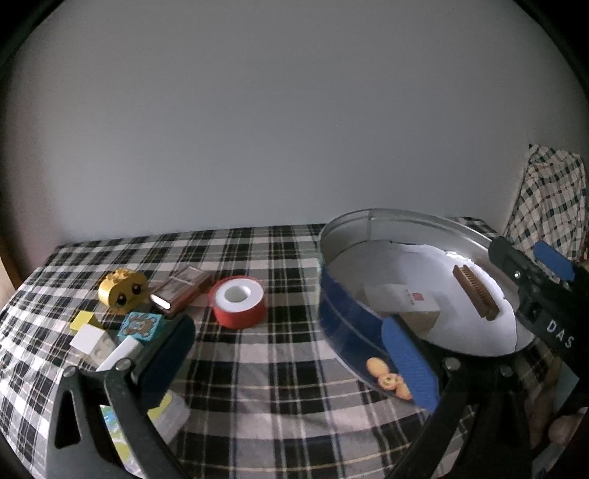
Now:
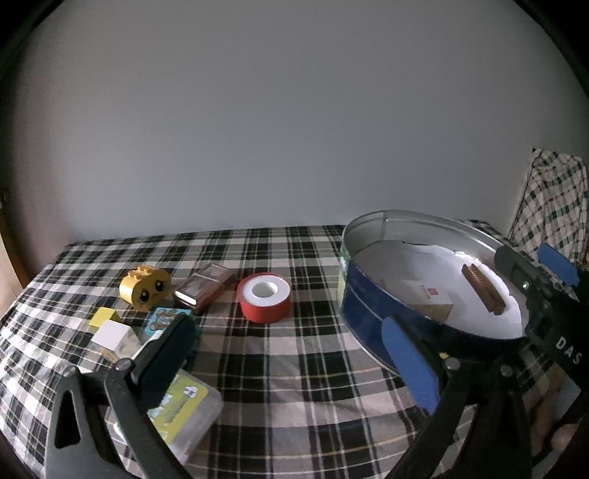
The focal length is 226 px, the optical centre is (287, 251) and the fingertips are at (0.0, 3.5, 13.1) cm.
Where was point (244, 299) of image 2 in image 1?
[216, 303]
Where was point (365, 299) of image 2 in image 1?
[339, 305]
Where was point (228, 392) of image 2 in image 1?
[195, 400]
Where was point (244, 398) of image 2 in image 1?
[210, 406]
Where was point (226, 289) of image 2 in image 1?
[202, 292]
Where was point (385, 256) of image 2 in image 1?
[370, 257]
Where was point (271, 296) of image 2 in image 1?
[243, 301]
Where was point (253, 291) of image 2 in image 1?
[225, 295]
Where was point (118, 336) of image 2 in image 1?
[94, 340]
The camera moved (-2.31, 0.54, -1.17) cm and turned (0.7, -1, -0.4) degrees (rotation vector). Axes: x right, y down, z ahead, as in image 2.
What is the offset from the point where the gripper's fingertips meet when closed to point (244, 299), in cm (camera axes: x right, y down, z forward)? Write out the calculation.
Same point in image 1: (216, 303)
Lens distortion: too large to triangulate
Depth by eye ≈ 21.7 cm
Right of the camera ≈ -4.3 cm
Down from the camera ≈ 4.8 cm
From the fingertips = (right, down, depth) - fingertips = (-4.3, 4.8, 21.7) - (0.0, 3.5, 13.1) = (-4.3, 1.3, 8.6) cm
Between the fingers? no
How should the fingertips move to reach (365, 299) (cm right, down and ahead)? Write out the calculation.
Same point in image 1: (339, 305)
Lens distortion: too large to triangulate
Depth by eye ≈ 17.3 cm
Right of the camera ≈ 6.3 cm
Down from the camera ≈ 3.9 cm
From the fingertips = (right, down, depth) - fingertips = (6.3, 3.9, 17.3) - (0.0, 3.5, 13.1) = (6.3, 0.4, 4.2) cm
Between the fingers? no
